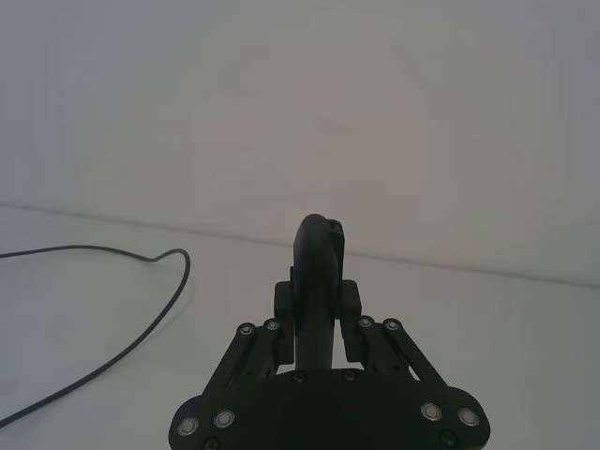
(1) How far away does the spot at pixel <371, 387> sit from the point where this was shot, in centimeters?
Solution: Its depth is about 11.0cm.
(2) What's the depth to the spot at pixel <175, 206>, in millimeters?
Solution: That's 569mm.
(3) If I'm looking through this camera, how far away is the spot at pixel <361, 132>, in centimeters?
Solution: That's 44.5cm.
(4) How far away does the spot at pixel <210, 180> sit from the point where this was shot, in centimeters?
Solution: Roughly 53.1cm from the viewpoint.
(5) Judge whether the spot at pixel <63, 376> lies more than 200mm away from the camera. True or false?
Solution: true
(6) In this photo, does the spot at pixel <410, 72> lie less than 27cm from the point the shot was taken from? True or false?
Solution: false
